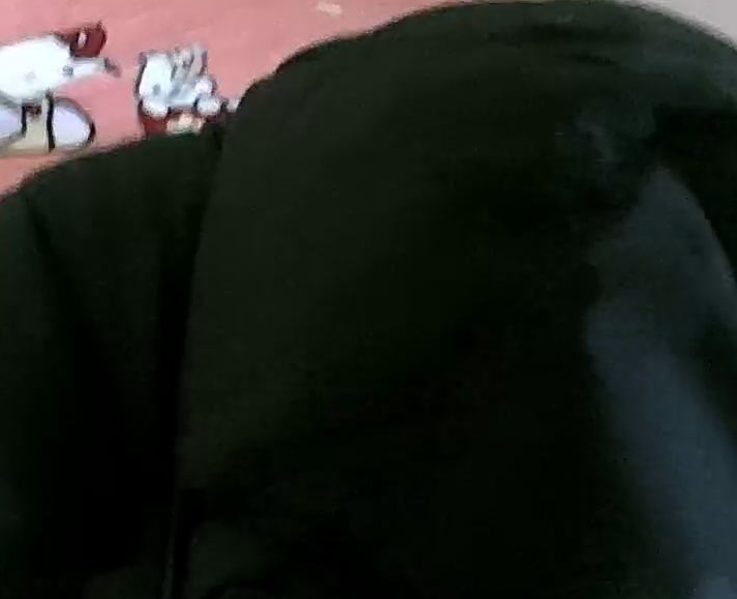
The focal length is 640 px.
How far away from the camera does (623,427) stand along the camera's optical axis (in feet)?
0.239

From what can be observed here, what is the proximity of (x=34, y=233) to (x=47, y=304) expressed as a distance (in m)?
0.022

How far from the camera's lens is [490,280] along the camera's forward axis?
0.081 metres

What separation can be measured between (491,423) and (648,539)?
0.085 ft

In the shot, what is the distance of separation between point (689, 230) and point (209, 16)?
590 millimetres

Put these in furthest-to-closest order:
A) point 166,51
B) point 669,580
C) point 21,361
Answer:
point 166,51
point 21,361
point 669,580

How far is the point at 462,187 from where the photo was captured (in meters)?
0.085

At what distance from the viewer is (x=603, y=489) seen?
0.238ft

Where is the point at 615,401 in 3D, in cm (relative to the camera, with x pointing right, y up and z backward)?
(3.1, -1.2, -7.4)

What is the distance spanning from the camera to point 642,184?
80 mm

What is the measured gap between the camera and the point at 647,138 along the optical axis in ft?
0.271

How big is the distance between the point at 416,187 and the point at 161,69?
1.432 ft

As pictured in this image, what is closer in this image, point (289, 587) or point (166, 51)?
point (289, 587)

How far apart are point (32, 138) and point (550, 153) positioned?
0.359 meters

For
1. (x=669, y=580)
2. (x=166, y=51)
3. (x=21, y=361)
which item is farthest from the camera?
(x=166, y=51)

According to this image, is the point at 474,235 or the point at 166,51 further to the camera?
the point at 166,51

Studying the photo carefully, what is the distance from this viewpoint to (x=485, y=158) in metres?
0.085

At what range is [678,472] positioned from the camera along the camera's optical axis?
0.072 m

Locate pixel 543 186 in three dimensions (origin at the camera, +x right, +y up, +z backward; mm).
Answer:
(24, 15, -82)

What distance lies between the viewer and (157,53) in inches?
18.64

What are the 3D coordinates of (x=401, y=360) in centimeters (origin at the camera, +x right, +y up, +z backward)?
(0.4, -0.8, -8.3)

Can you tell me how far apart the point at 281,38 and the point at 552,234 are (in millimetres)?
556
